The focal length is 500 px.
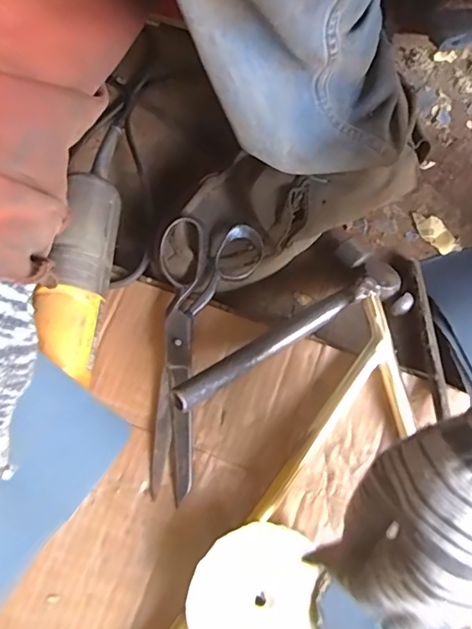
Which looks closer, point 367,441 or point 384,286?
point 367,441

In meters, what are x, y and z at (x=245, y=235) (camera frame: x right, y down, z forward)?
(0.009, -0.070, 0.445)

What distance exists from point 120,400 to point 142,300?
9.1 cm

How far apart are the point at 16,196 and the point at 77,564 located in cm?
28.5

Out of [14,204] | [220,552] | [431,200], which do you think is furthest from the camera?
[431,200]

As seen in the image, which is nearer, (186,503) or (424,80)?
(186,503)

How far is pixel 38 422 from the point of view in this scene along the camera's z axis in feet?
1.157

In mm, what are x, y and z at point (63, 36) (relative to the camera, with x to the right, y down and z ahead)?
(-95, -153, 277)

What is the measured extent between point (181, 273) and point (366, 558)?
0.884ft

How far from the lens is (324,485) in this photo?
41.2cm

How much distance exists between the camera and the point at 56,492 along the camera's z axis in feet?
1.137

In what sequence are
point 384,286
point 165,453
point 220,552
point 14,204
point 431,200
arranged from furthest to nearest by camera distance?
point 431,200
point 384,286
point 165,453
point 220,552
point 14,204

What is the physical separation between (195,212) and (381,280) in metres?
0.185

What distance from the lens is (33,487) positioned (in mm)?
339

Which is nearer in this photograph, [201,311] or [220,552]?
[220,552]

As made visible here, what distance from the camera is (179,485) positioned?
40.9cm

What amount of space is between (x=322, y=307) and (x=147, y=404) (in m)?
0.174

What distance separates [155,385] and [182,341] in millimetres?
48

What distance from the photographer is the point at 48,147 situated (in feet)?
1.002

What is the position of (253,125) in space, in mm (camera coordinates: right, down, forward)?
(11, -118, 314)

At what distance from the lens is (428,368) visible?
43.0 cm

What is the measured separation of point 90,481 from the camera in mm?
360

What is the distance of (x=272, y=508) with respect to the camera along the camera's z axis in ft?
1.285
